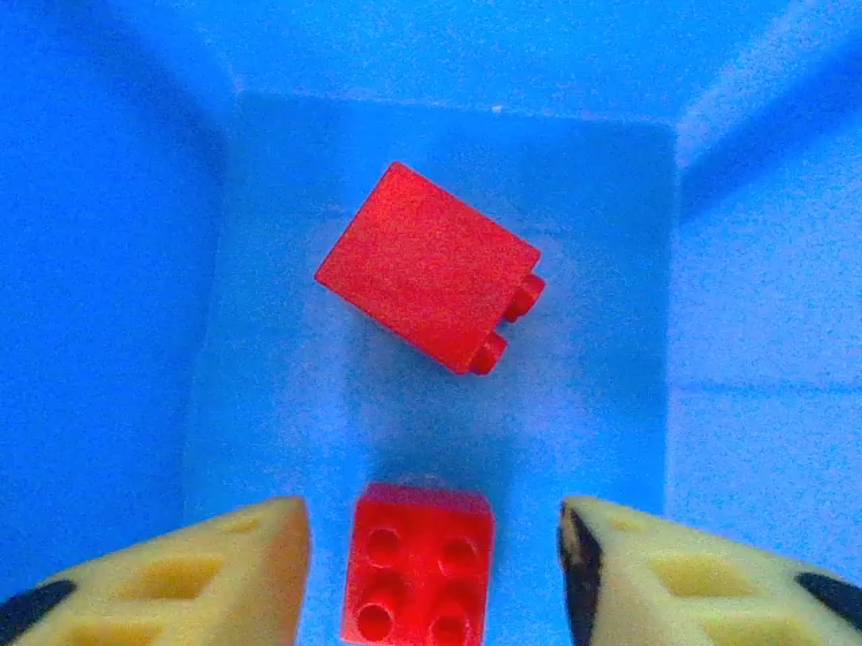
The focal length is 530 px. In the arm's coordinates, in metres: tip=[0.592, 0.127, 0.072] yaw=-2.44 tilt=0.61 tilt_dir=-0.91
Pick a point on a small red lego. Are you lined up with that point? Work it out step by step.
Small red lego: at (420, 544)
Where the gripper would land, going straight down: (428, 497)
Gap right in the picture: about -0.002 m
Gap up in the picture: about -0.010 m
Picture right, in the arm's axes = (cos(yaw), sin(yaw)) = (cos(-2.44), sin(-2.44)) = (-0.764, -0.645)
Picture up, in the arm's axes = (-sin(yaw), cos(yaw)) = (0.645, -0.764)
Move = gap right * picture right + gap up * picture up = -0.002 * (-0.764, -0.645) + (-0.010) * (0.645, -0.764) = (-0.005, 0.009) m
New position = tip + move = (0.592, 0.127) + (-0.005, 0.009) = (0.587, 0.136) m
Length of the move = sqrt((-0.005)^2 + 0.009^2) = 0.010 m
Lined up (within 0.02 m)? 0.010 < 0.02, so yes
